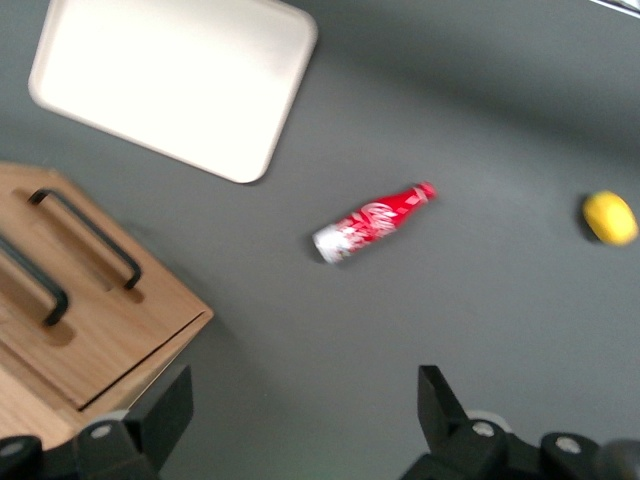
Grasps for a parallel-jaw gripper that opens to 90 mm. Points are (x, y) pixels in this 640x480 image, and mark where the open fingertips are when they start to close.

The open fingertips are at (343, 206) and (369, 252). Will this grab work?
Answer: Yes

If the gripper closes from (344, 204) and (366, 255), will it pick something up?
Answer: Yes

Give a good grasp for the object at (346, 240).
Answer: [[363, 198], [386, 239]]

